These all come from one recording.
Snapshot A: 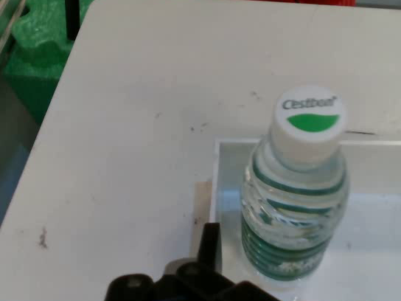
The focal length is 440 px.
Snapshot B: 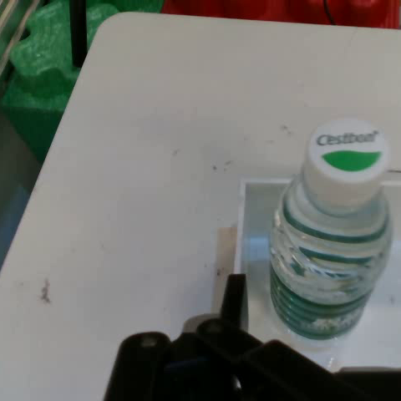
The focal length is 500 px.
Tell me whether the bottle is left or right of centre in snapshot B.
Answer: Right.
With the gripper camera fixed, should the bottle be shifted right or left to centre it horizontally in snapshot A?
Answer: Left.
